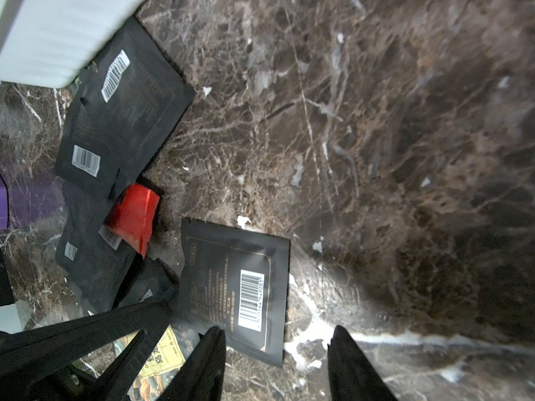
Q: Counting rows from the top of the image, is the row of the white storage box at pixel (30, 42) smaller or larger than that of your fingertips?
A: smaller
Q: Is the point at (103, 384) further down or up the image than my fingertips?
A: down
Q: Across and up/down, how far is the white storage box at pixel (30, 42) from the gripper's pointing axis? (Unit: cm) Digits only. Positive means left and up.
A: (+16.3, +11.2)
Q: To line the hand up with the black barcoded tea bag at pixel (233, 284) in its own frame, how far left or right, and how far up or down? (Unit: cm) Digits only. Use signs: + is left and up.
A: (+2.8, -2.6)
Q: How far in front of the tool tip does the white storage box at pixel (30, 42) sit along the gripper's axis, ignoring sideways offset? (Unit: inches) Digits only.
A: 4.5
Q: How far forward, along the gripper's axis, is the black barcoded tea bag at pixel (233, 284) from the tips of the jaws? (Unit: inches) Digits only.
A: 2.1
